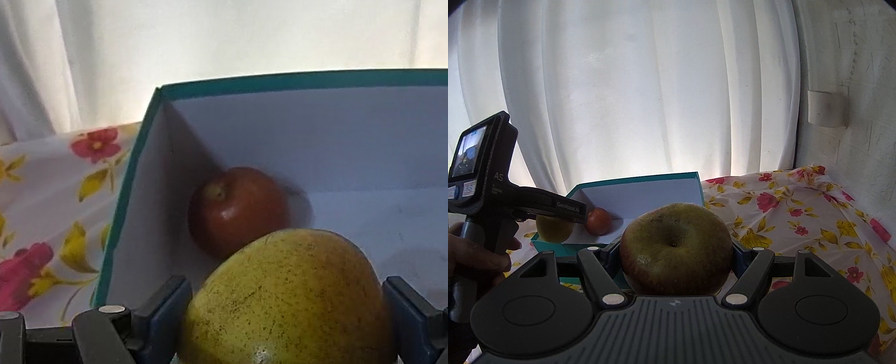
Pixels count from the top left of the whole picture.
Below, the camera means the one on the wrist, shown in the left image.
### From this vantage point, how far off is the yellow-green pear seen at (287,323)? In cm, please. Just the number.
10.3

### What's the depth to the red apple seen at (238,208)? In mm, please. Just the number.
310

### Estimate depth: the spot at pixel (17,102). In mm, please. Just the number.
412

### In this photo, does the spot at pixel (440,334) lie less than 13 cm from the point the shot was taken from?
yes

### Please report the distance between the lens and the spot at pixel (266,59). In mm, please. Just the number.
423

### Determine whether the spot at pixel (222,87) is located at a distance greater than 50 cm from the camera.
no

